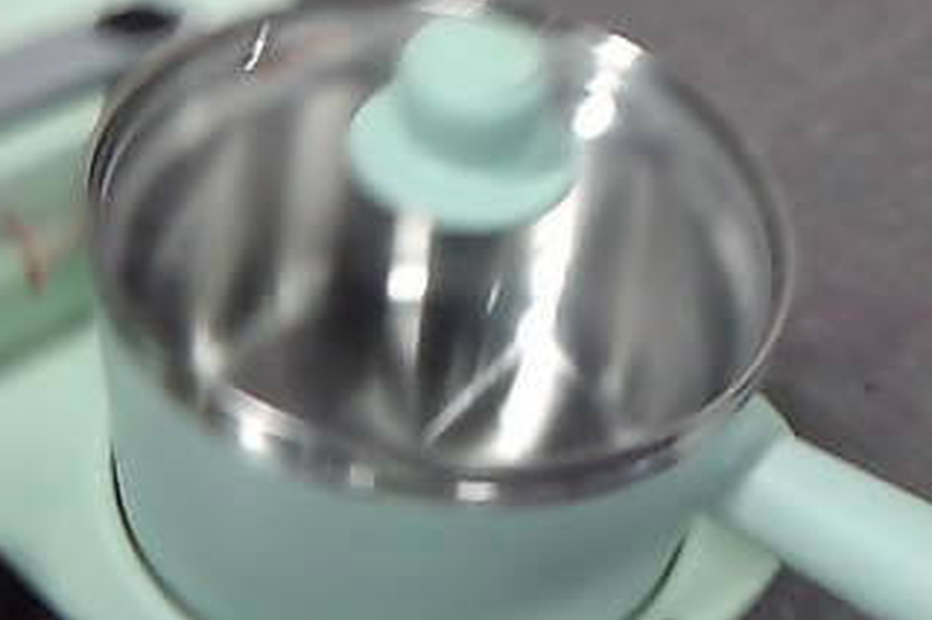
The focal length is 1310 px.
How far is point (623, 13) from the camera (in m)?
0.63
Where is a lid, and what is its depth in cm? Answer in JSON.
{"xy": [360, 308], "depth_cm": 34.5}
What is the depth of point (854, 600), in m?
0.29
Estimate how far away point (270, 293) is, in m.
0.34
